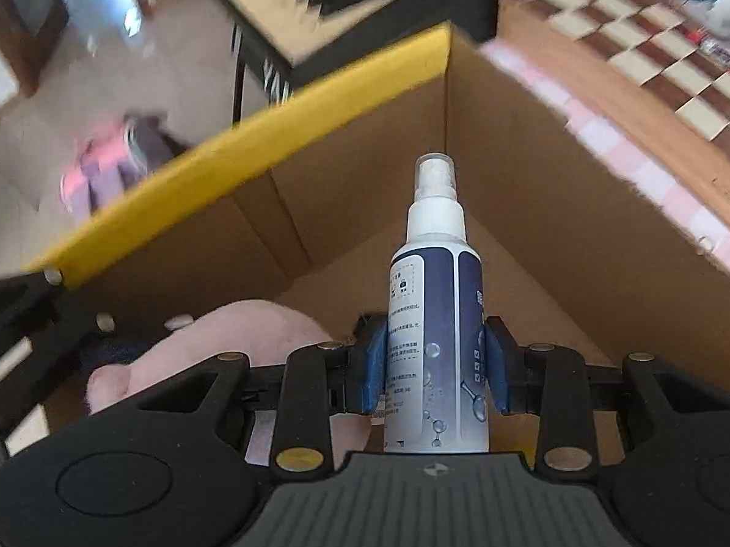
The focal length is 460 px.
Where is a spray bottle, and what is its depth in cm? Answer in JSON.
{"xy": [435, 373], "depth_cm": 11.6}
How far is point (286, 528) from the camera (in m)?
0.04
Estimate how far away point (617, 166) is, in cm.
29.5
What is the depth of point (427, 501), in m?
0.05
